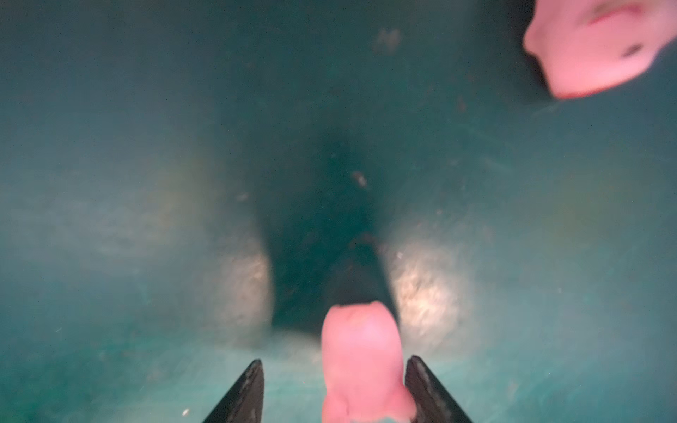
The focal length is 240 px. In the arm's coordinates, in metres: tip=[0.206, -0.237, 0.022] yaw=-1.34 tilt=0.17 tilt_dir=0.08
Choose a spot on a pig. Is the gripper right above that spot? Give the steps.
Pig: at (361, 366)
Spot straight below the gripper: (334, 363)
Offset right in the image ≈ 0.009 m
Offset up in the image ≈ 0.007 m
Image right, in the arm's axes = (cos(yaw), sin(yaw)) = (cos(-1.34), sin(-1.34)) = (0.229, -0.973)
Image up, in the arm's axes = (-sin(yaw), cos(yaw)) = (0.973, 0.229)
Move = offset right × image right + offset up × image up = 0.009 × (0.229, -0.973) + 0.007 × (0.973, 0.229) = (0.009, -0.007) m
Target = tip + move = (0.206, -0.237) + (0.009, -0.007) = (0.215, -0.244) m
Length of the move = √(0.009² + (-0.007)²) = 0.011 m
Lined up (within 0.02 m)? 0.011 < 0.02, so yes
